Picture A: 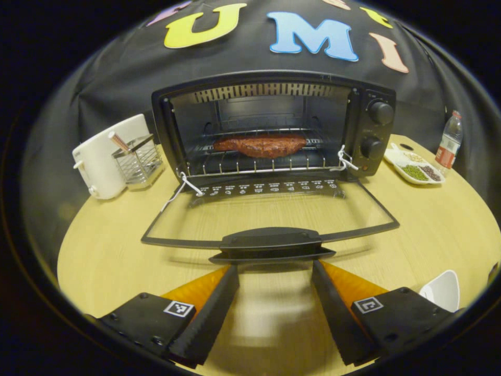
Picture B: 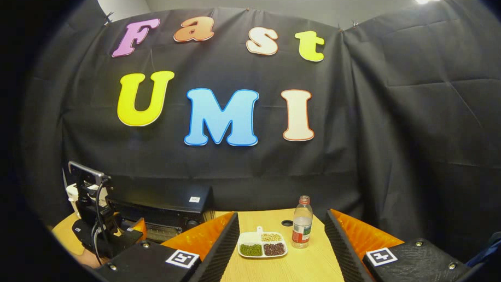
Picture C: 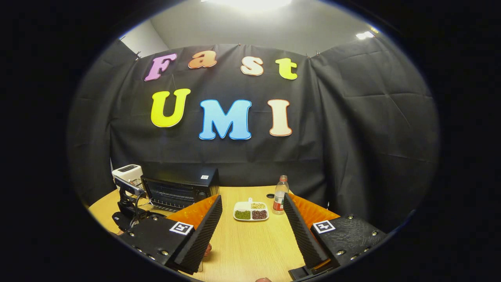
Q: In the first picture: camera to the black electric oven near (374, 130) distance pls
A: 18.4cm
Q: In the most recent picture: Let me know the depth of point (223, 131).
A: 78.5cm
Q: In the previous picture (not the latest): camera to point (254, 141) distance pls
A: 81.4cm
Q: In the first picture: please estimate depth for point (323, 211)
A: 21.1cm
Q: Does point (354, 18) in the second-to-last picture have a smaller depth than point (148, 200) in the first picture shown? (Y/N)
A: N
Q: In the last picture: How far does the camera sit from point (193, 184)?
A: 41.3cm
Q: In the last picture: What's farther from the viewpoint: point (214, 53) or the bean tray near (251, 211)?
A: point (214, 53)
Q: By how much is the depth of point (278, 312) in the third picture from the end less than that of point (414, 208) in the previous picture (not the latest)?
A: 34.5cm
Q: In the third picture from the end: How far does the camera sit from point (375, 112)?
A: 15.7cm
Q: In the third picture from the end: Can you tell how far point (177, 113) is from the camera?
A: 21.3cm
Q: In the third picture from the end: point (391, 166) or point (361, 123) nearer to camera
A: point (361, 123)
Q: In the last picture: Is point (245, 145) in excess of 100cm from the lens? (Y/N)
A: N
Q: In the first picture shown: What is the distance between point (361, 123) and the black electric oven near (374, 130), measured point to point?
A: 2.7cm
